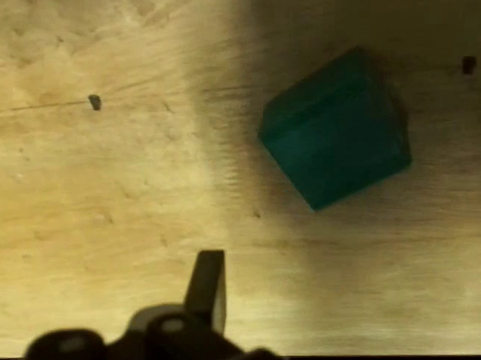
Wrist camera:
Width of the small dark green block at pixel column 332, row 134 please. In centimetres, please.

4.1 centimetres

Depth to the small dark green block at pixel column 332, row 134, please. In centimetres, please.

17.2 centimetres

